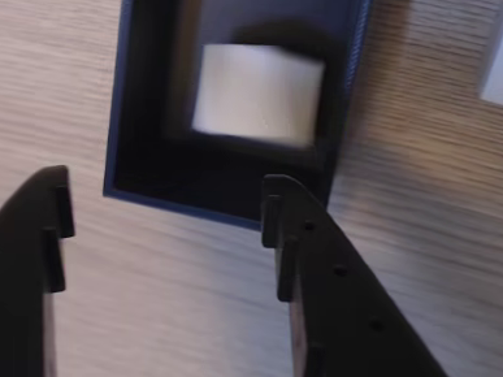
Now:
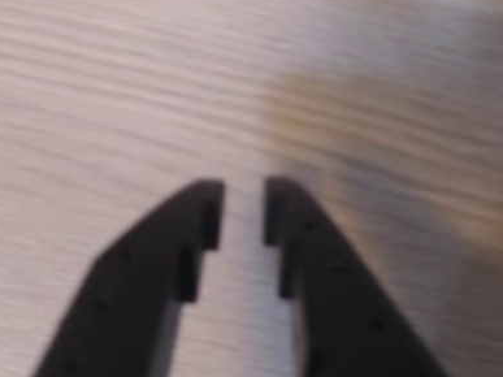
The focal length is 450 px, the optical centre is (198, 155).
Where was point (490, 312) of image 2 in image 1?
out of view
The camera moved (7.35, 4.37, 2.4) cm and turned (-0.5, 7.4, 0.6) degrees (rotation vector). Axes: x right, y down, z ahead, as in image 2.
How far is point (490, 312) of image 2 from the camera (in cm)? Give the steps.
Same point in image 1: out of view, so can't triangulate
Depth by eye ~ 17.0 cm
